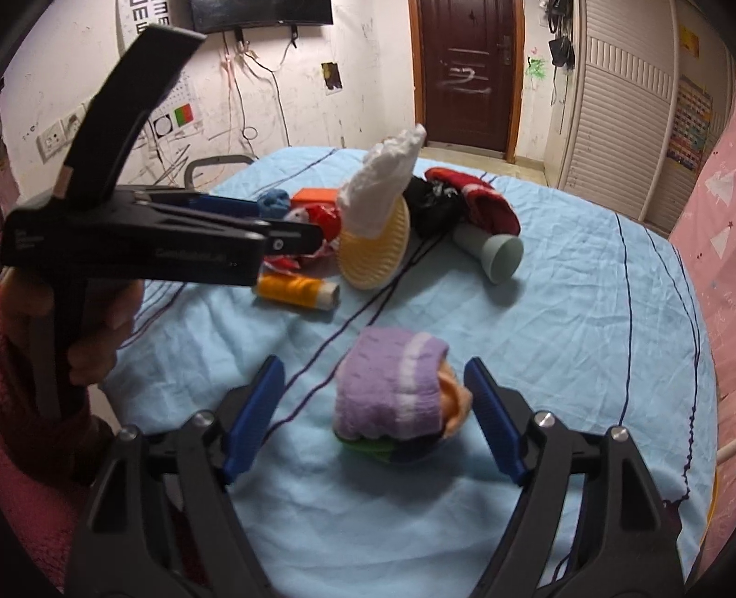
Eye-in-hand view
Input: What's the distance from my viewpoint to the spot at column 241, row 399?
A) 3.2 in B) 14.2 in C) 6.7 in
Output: A) 3.2 in
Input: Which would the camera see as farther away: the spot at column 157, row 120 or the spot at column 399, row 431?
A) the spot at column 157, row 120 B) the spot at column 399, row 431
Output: A) the spot at column 157, row 120
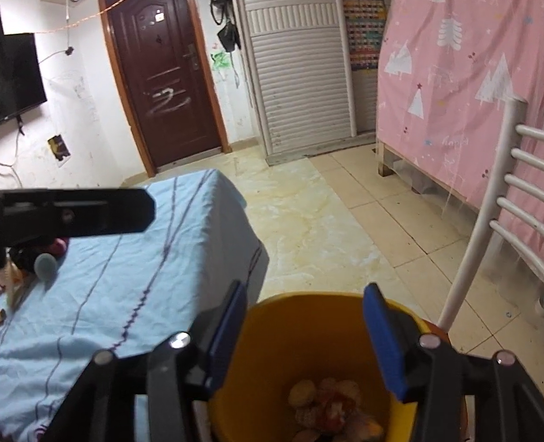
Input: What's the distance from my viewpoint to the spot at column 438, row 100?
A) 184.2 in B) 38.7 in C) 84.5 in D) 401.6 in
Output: B) 38.7 in
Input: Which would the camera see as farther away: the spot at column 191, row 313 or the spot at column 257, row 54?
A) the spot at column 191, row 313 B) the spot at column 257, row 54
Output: B) the spot at column 257, row 54
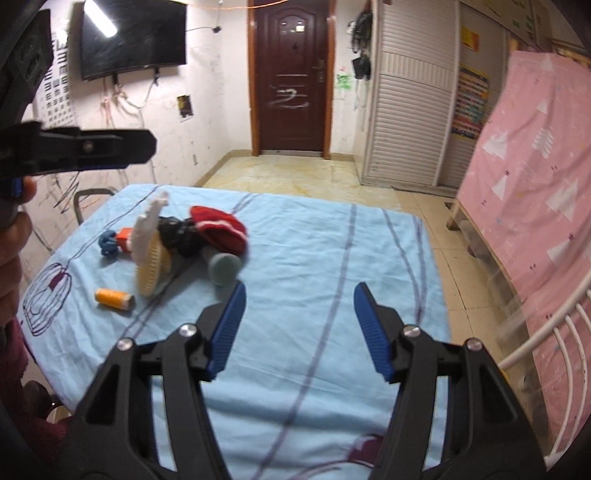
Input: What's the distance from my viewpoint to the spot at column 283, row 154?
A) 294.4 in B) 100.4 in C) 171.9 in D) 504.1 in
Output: B) 100.4 in
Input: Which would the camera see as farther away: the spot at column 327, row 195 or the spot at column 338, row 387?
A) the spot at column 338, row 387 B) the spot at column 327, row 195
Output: B) the spot at column 327, row 195
